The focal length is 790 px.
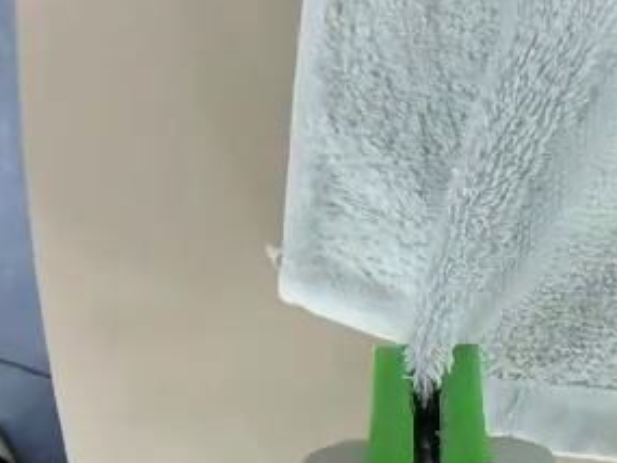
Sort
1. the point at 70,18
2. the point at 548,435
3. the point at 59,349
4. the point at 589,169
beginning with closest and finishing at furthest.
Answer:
the point at 589,169 < the point at 548,435 < the point at 70,18 < the point at 59,349

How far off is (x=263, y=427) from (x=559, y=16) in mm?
167

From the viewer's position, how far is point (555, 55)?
0.16 m

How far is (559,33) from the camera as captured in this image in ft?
0.51

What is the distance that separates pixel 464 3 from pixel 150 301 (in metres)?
0.14

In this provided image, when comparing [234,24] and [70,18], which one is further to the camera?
[70,18]

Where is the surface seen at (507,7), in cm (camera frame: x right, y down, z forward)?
(4.7, -5.4, 17.8)

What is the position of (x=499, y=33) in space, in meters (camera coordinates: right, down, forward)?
(0.046, -0.048, 0.182)

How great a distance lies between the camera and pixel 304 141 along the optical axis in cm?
21.2

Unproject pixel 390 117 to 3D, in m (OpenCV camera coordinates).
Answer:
(0.021, -0.029, 0.200)

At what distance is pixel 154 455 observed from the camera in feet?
0.94

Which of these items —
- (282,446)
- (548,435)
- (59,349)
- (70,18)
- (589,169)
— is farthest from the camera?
(59,349)

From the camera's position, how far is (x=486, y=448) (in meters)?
0.12

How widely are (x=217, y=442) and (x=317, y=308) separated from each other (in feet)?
0.24

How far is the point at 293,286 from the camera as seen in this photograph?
0.760 feet

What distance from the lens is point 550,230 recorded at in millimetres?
177

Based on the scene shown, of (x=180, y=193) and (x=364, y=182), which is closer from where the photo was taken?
(x=364, y=182)

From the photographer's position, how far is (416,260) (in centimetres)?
21.2

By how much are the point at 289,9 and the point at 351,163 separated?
44mm

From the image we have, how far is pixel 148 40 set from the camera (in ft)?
0.72

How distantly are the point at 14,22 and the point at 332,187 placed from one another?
4.302 ft

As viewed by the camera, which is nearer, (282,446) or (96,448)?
(282,446)

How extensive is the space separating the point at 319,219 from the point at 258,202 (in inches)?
0.75
